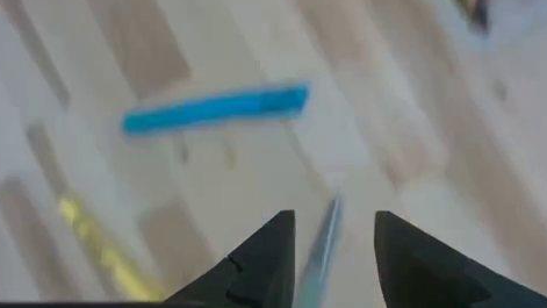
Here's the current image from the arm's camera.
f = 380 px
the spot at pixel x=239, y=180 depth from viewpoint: 10.9 inches
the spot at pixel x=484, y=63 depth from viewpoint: 10.4 inches
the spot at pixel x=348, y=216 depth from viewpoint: 10.6 inches
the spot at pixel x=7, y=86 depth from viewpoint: 11.8 inches
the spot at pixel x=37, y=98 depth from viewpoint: 11.7 inches
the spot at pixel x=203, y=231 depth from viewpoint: 11.0 inches
